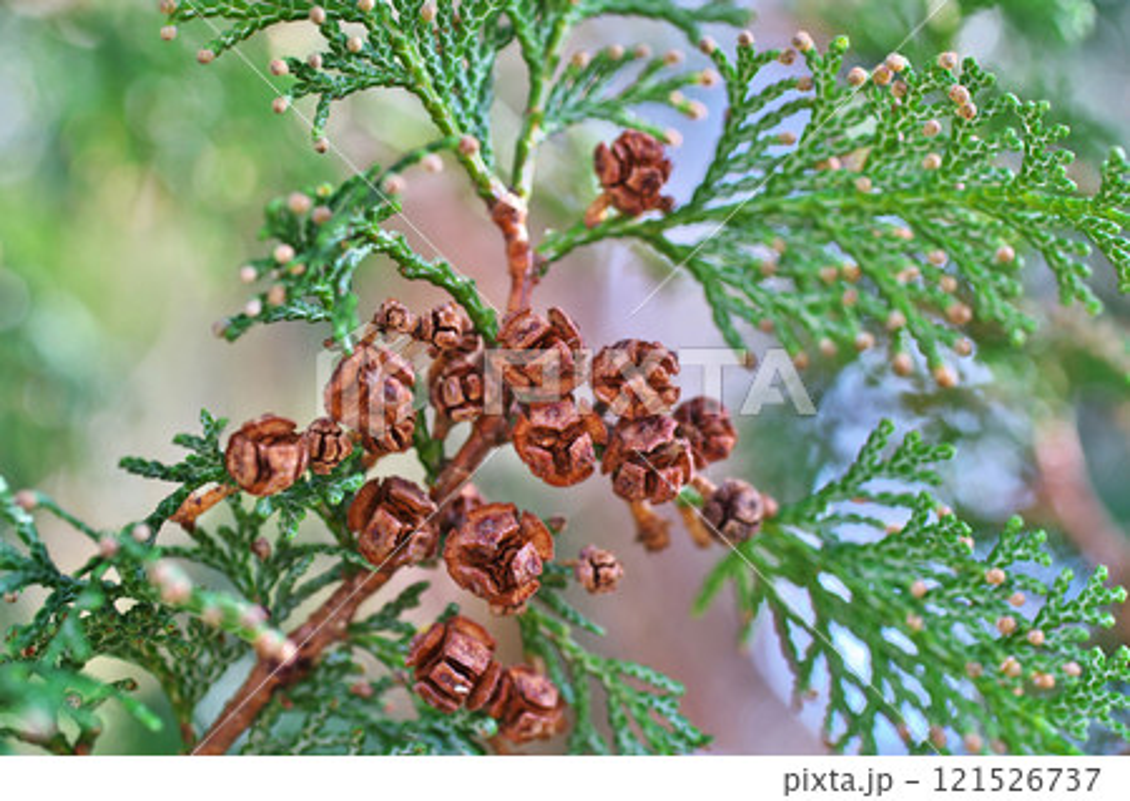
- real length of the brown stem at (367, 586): 6cm
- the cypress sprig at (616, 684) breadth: 1cm
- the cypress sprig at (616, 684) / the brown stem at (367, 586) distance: 3cm
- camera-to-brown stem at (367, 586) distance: 17cm
